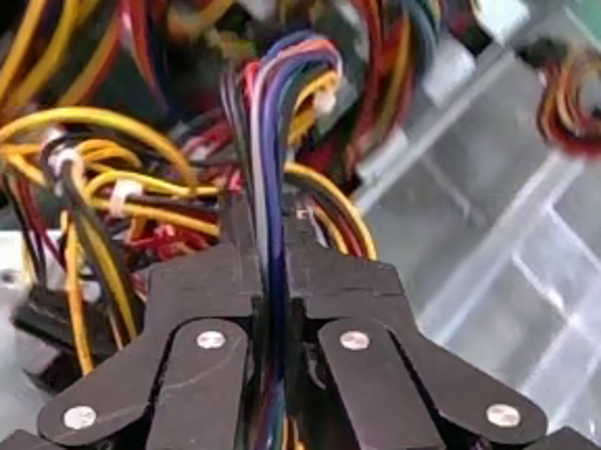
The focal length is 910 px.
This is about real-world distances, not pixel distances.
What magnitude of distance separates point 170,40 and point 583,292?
0.395 meters

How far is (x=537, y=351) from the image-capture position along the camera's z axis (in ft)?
1.838

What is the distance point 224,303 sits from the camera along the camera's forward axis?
128 mm

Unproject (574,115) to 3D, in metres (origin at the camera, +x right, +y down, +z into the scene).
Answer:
(0.160, -0.065, 0.557)

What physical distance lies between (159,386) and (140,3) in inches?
7.00

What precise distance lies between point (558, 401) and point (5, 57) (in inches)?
15.50

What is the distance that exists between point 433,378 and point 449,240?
18.19 inches

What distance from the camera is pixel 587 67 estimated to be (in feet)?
1.853

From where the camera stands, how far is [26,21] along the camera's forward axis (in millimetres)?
249

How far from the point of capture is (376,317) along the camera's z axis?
0.126 meters

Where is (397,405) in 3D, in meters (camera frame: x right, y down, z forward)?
(0.011, 0.020, 0.105)

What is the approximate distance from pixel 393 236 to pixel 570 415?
148 mm

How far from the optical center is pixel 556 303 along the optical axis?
1.921ft

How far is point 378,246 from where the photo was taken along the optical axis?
0.540 m

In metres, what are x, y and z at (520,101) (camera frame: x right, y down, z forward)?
(0.148, -0.085, 0.640)

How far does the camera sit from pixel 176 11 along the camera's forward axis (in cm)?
27.0

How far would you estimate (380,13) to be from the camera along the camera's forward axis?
0.930 feet
